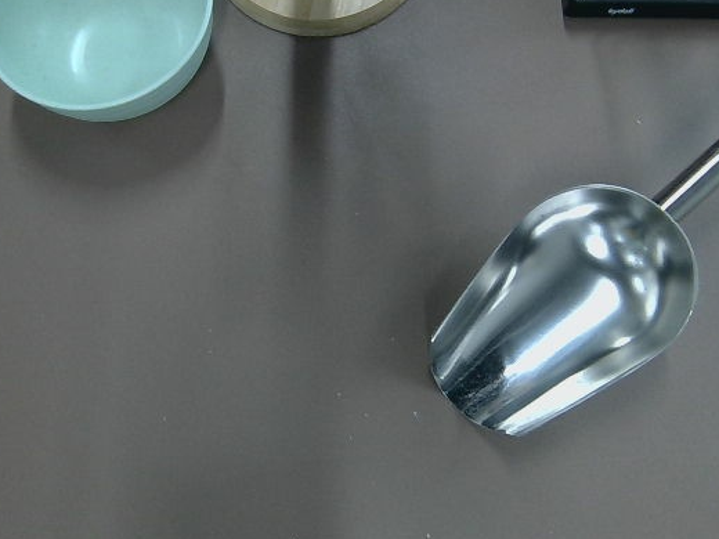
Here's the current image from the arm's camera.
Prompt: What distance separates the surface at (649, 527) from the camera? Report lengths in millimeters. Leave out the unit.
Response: 352

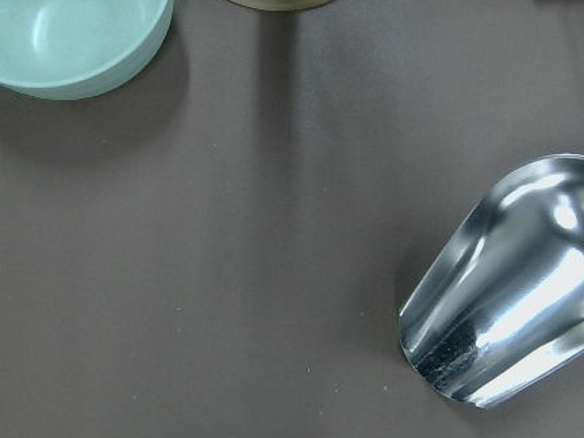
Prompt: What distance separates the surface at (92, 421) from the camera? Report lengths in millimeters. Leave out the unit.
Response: 352

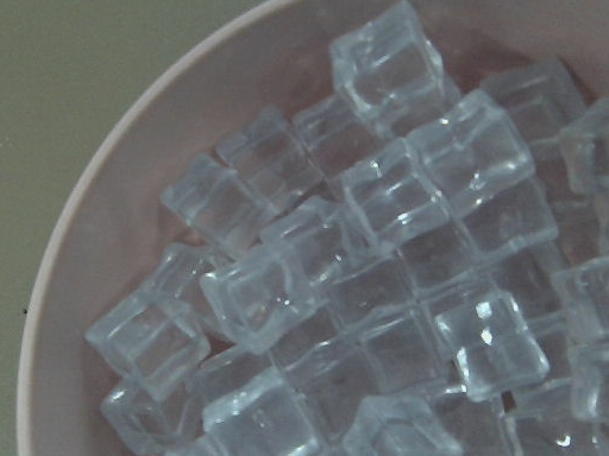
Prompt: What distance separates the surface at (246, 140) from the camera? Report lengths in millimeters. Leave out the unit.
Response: 169

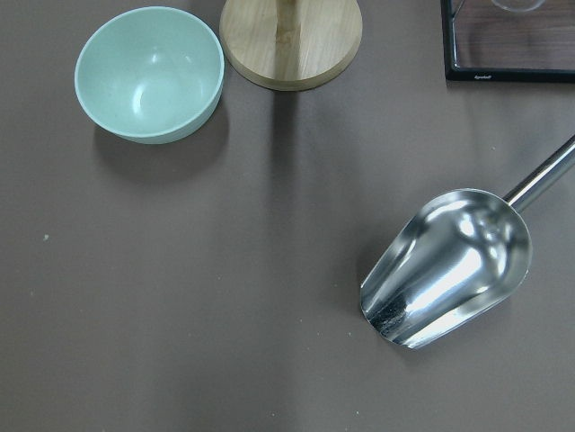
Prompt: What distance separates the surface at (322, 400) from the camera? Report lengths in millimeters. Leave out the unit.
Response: 350

